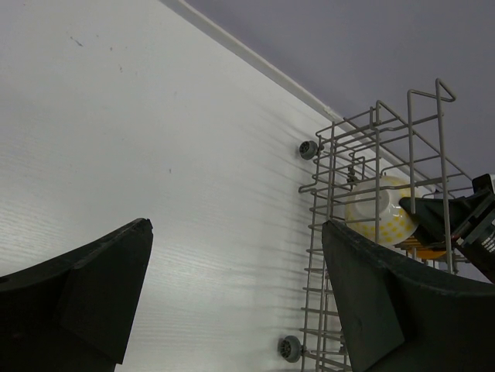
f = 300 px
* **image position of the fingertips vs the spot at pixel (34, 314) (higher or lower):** Higher.
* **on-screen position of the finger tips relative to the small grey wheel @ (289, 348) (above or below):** Above.
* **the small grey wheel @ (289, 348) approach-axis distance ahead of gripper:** 15 millimetres.
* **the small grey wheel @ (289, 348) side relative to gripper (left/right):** Right.
